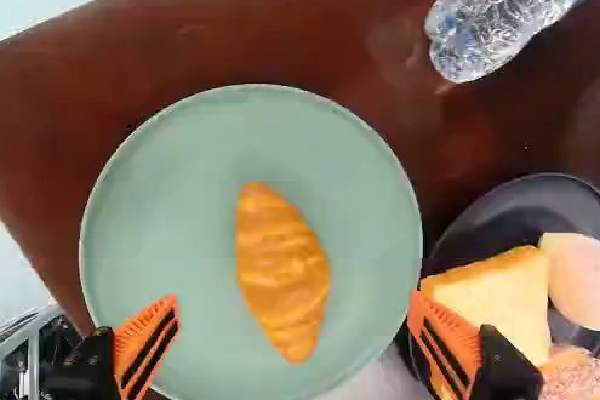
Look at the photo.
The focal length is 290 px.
the croissant seen at [283, 267] tip-to-tip length - 4.7in
the croissant seen at [283, 267] breadth - 2.5in
the croissant seen at [283, 267] observed depth - 7.7in
